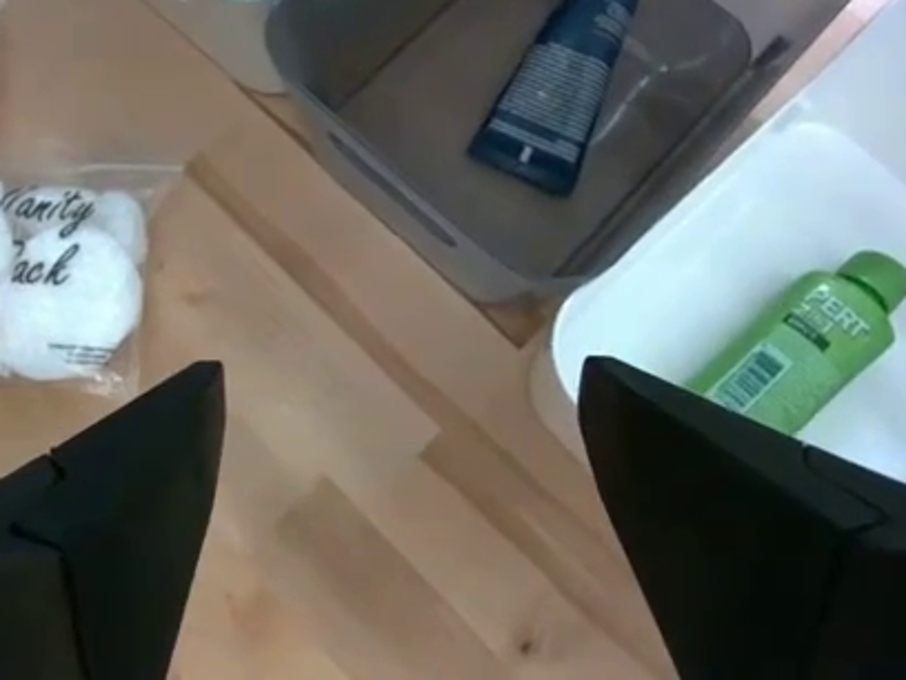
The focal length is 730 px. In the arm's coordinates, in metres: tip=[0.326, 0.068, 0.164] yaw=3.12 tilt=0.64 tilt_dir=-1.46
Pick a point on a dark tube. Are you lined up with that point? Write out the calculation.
Dark tube: at (556, 56)
Spot straight below the gripper: (424, 450)
Error right in the picture ~ 0.059 m
Error up in the picture ~ 0.156 m
Picture right, in the arm's axes = (cos(yaw), sin(yaw)) = (cos(3.12), sin(3.12)) = (-1.000, 0.022)
Picture up, in the arm's axes = (-sin(yaw), cos(yaw)) = (-0.022, -1.000)
Move = error right * picture right + error up * picture up = 0.059 * (-1.000, 0.022) + 0.156 * (-0.022, -1.000) = (-0.062, -0.155) m
Target = tip + move = (0.326, 0.068) + (-0.062, -0.155) = (0.264, -0.087) m
Length of the move = sqrt((-0.062)**2 + (-0.155)**2) = 0.167 m
Lined up (within 0.02 m)? 0.167 >= 0.02, so no
